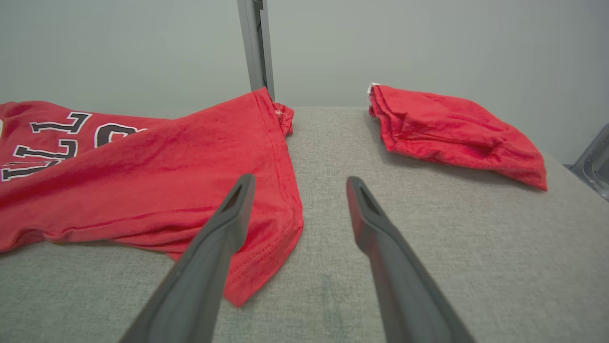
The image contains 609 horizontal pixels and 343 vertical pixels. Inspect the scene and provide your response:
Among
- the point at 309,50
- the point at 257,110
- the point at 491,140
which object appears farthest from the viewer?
the point at 309,50

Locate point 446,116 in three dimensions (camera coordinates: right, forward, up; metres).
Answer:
(0.149, 0.239, 0.055)

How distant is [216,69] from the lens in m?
0.595

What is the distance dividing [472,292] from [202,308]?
16.2 cm

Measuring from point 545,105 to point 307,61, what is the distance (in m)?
0.659

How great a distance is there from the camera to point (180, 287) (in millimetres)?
55

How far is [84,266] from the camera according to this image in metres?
0.152

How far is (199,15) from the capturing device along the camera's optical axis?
523mm

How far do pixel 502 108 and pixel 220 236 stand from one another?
81.3 cm

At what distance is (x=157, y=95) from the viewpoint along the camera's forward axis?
0.642 m

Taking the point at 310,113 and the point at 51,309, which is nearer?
the point at 51,309

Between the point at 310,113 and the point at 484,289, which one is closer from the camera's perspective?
the point at 484,289

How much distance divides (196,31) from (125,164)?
0.487 m

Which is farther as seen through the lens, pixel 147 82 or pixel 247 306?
pixel 147 82

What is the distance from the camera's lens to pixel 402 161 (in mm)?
239

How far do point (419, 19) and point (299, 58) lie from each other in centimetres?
28.6

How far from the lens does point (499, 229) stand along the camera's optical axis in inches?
6.93

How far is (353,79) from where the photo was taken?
23.55 inches

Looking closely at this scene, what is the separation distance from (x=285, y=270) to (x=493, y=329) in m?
0.125

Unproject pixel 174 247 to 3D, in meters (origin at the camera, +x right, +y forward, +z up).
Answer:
(-0.086, 0.152, -0.052)

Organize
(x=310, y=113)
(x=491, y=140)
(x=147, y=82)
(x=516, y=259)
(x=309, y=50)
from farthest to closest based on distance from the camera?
(x=147, y=82) → (x=309, y=50) → (x=310, y=113) → (x=491, y=140) → (x=516, y=259)

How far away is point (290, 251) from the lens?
156mm

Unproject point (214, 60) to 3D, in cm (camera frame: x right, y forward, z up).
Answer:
(-22.5, 58.2, 27.3)
